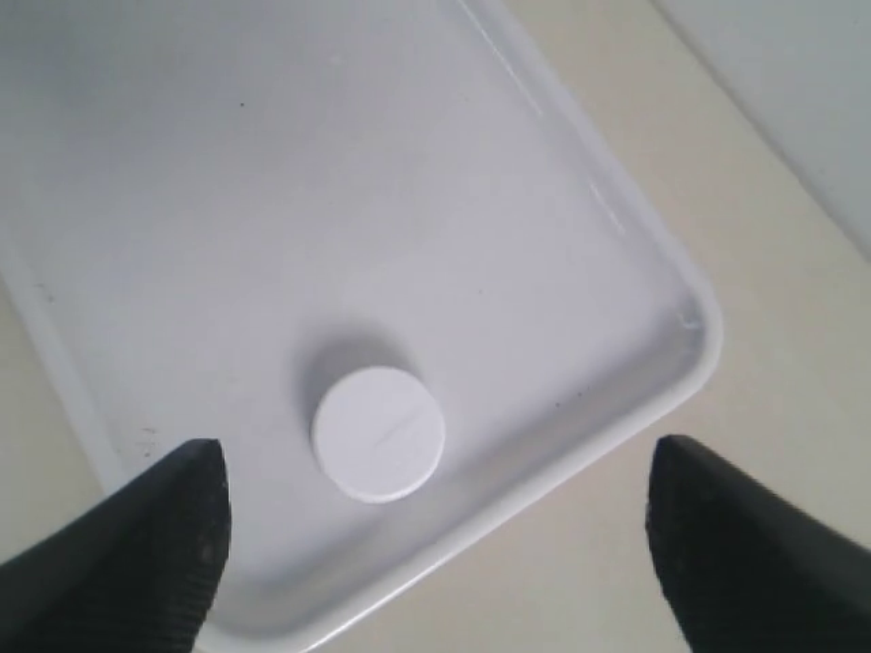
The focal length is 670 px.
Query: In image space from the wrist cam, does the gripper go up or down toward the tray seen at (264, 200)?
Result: Up.
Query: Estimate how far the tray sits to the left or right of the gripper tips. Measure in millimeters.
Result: 59 millimeters left.
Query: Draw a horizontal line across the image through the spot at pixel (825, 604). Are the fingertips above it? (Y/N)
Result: Y.
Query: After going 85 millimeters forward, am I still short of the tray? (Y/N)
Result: Y.
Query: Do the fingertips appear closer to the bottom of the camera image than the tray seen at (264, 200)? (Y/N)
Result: Y.
